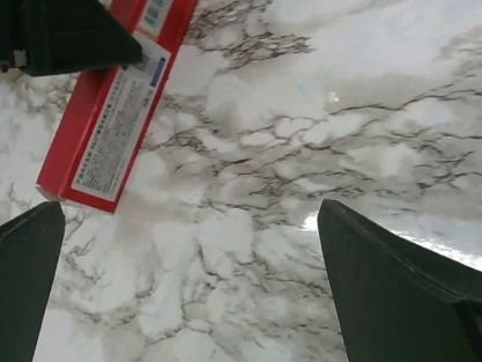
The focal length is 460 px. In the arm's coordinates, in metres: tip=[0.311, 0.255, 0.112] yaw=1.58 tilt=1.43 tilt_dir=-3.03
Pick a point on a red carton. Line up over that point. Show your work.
Red carton: at (112, 104)
Spot straight below the gripper: (323, 272)
Offset right in the picture ≈ -0.121 m
Offset up in the picture ≈ 0.132 m
Picture right, in the arm's axes = (cos(yaw), sin(yaw)) = (cos(1.58), sin(1.58)) = (-0.009, 1.000)
Picture up, in the arm's axes = (-sin(yaw), cos(yaw)) = (-1.000, -0.009)
Move = offset right · picture right + offset up · picture up = -0.121 · (-0.009, 1.000) + 0.132 · (-1.000, -0.009) = (-0.131, -0.122) m
Goal = tip + move = (0.311, 0.255) + (-0.131, -0.122) = (0.180, 0.133) m
Length of the move = √((-0.131)² + (-0.122)²) = 0.179 m
Already lined up (within 0.02 m)? 0.179 ≥ 0.02, so no
